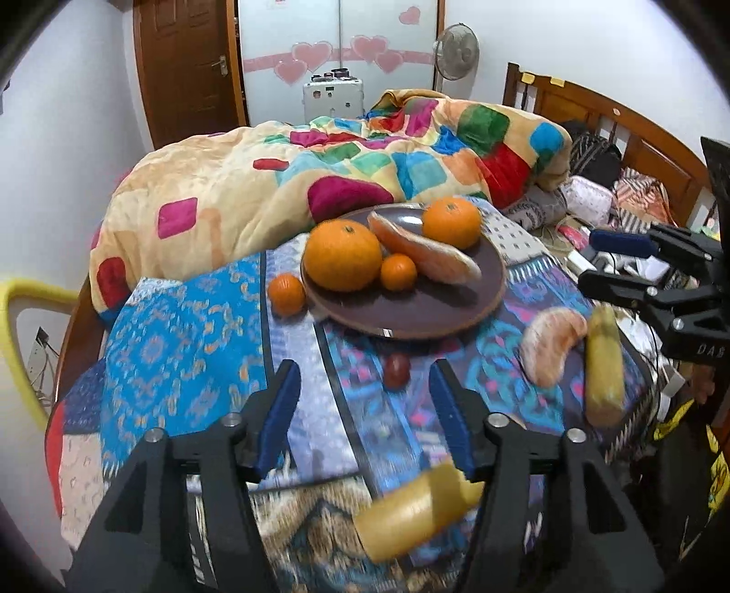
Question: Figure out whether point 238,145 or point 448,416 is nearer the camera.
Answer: point 448,416

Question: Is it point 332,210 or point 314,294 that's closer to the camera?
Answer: point 314,294

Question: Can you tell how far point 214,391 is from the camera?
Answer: ~185 mm

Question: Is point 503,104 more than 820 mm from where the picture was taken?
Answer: yes

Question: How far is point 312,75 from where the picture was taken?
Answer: ~1466 mm

